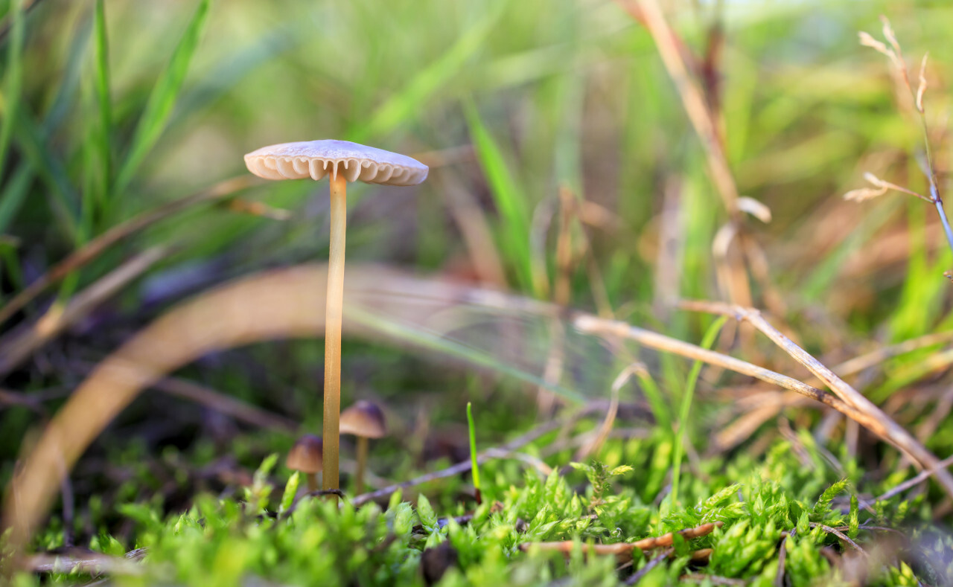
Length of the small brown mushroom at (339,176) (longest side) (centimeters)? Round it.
About 5 centimeters.
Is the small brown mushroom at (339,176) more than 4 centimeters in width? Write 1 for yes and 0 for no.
0
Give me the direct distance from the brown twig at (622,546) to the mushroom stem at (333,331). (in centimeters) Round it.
I get 5 centimeters.
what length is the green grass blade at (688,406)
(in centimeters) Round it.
Looks like 3 centimeters.
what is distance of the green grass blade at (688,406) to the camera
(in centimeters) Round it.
The depth is 11 centimeters.
